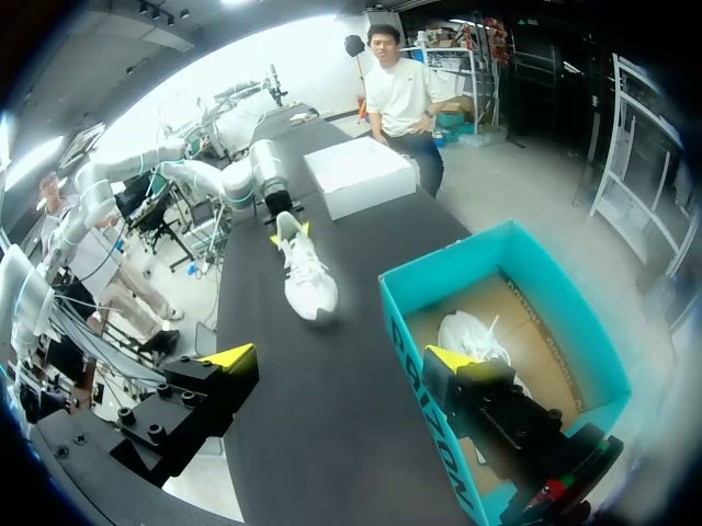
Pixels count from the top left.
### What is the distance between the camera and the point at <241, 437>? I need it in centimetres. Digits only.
33.3

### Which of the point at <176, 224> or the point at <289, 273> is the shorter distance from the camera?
point at <289, 273>

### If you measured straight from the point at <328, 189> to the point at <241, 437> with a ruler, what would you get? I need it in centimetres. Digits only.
66.0

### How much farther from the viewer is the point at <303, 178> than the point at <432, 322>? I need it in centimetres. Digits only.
54.7

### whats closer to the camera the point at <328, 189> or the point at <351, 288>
point at <351, 288>

